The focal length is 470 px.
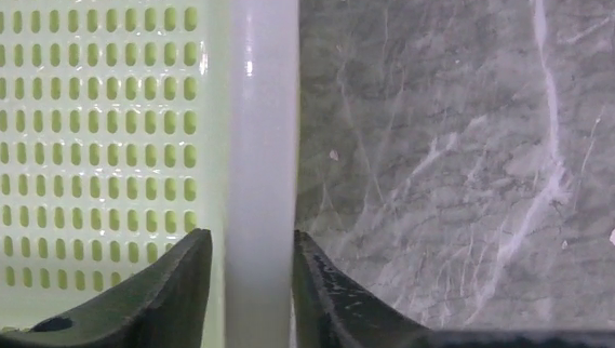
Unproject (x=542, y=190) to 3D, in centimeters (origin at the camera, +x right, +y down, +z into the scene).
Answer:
(10.8, 0.8, 22.4)

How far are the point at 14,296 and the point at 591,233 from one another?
0.931 ft

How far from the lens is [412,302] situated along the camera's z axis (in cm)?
23.0

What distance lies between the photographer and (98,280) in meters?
0.222

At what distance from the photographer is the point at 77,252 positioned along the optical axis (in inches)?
8.84

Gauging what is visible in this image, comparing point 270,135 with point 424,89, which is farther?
point 424,89

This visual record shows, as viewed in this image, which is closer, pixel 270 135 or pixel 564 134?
pixel 270 135

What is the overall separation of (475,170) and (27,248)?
22.6cm

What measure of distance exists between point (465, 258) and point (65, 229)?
0.644 ft

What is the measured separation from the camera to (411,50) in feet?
0.726

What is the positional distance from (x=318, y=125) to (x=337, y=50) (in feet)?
0.120

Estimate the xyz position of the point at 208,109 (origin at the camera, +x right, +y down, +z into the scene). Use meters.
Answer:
(-0.045, -0.029, 0.208)

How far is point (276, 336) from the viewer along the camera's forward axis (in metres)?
0.125

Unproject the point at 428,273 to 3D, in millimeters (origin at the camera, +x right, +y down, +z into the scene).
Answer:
(58, 48, 229)

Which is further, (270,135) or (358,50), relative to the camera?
(358,50)

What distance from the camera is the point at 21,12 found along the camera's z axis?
8.39 inches

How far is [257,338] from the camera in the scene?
0.414ft

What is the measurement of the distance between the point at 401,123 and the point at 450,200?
0.043m

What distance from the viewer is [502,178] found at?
0.224m

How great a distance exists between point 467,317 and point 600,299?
0.060m

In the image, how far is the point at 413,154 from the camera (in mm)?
225
